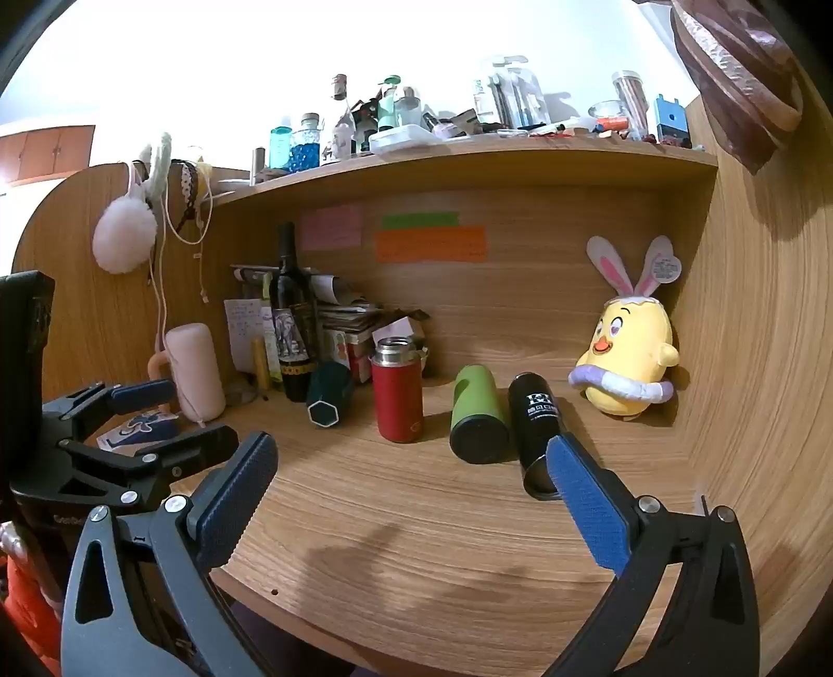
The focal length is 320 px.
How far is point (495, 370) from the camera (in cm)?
58.8
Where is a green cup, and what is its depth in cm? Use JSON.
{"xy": [478, 438], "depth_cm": 34.0}
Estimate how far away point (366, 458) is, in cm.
37.4
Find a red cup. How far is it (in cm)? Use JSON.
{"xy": [397, 367], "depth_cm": 37.2}
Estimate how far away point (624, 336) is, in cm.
36.5
